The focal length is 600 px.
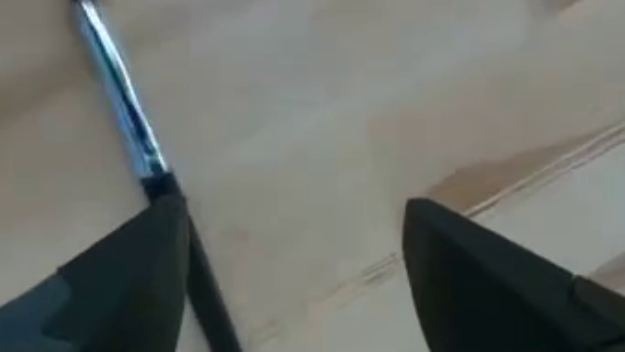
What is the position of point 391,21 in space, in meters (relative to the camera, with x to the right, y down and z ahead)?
(0.021, -0.042, 0.160)

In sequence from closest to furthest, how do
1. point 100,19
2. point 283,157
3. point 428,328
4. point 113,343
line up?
point 113,343
point 428,328
point 100,19
point 283,157

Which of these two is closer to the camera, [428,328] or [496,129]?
[428,328]

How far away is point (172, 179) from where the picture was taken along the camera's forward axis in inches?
5.70

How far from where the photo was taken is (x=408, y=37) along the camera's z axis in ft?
0.54

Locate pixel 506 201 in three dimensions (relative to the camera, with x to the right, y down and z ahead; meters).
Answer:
(0.058, 0.007, 0.189)

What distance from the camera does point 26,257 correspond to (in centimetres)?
13.6

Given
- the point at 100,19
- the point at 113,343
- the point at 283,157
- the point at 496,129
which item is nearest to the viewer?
the point at 113,343

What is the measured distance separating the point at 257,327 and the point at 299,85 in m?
0.07

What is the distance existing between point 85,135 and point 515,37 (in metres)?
0.12

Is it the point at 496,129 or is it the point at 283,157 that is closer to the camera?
the point at 283,157

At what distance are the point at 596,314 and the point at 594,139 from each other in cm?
14.2

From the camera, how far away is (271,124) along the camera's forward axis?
6.04 inches

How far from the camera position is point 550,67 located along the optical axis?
0.606 ft

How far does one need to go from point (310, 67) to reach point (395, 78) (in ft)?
0.08

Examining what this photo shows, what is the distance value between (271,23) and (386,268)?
7.8cm

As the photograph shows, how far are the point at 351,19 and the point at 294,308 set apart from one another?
80 millimetres

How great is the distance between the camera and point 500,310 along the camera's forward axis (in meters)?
0.08

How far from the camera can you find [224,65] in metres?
0.14

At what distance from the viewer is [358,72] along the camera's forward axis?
0.16m

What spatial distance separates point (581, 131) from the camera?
7.68 inches

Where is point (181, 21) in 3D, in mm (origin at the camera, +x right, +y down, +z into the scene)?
(-31, -37, 138)

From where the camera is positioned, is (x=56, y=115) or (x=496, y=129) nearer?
(x=56, y=115)
